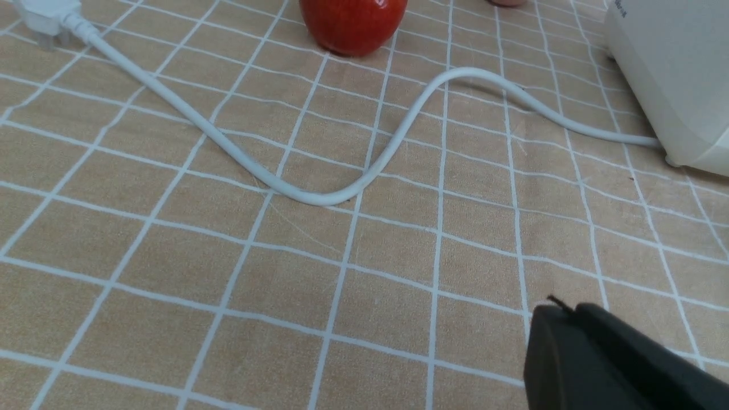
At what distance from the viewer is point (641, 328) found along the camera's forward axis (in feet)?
0.929

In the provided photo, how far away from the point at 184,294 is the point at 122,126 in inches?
4.37

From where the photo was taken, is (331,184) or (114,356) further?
(331,184)

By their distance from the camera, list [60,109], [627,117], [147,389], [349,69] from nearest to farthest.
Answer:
1. [147,389]
2. [60,109]
3. [349,69]
4. [627,117]

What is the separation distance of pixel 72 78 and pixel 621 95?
45.0 centimetres

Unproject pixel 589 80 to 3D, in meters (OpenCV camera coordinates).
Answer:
(0.210, -0.125, 0.491)

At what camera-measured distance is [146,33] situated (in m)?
0.338

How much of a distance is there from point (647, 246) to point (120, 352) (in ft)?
1.025

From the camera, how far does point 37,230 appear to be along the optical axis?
0.713 feet

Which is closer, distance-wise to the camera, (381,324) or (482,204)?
(381,324)

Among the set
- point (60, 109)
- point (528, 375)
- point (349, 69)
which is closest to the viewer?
point (528, 375)

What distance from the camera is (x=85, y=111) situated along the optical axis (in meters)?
0.273

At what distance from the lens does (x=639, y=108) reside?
47.6cm

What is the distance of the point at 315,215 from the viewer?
0.885 feet

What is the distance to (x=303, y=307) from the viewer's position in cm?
22.9

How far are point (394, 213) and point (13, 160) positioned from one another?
187mm

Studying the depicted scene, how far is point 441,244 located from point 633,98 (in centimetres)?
31.9

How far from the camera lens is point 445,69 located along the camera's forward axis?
42.6 centimetres

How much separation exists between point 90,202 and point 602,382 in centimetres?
22.6

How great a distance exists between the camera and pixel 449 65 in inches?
17.04

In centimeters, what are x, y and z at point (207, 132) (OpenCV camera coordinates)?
(-8.9, -4.3, 28.5)

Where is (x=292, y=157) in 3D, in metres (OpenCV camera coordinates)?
(-0.044, -0.031, 0.296)

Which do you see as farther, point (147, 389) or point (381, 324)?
point (381, 324)
